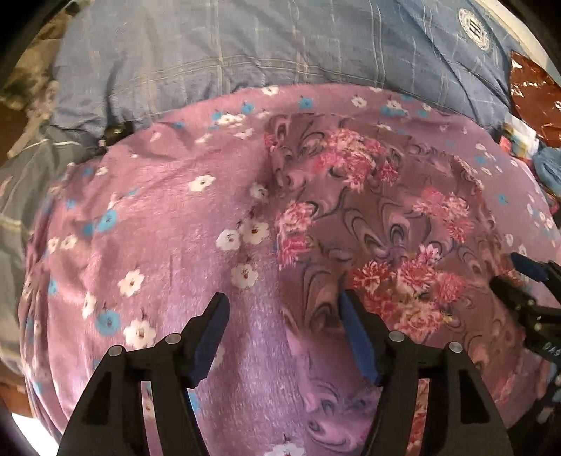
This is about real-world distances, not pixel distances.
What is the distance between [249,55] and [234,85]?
0.225 ft

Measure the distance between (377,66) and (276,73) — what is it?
0.643 ft

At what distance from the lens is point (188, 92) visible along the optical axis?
33.6 centimetres

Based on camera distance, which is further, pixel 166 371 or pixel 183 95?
pixel 183 95

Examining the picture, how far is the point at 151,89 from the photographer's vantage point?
32.6 centimetres

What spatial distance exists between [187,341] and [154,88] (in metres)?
0.502

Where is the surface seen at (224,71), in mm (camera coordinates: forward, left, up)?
(313, 107, 317)

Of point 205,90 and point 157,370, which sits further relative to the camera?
point 205,90

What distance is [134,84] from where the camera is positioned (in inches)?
12.35

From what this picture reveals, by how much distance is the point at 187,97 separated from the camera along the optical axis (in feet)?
1.120

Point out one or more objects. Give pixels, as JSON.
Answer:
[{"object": "mauve fleece blanket", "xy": [168, 218]}, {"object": "pink-flowered garment", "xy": [379, 225]}]

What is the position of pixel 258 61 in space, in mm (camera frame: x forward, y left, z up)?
(301, 40, 325)

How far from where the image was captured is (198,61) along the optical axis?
0.977 ft

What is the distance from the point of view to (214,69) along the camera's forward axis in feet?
1.017

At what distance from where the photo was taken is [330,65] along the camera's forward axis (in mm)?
297

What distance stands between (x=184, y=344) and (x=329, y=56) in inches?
17.70

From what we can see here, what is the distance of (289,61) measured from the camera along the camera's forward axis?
0.299m
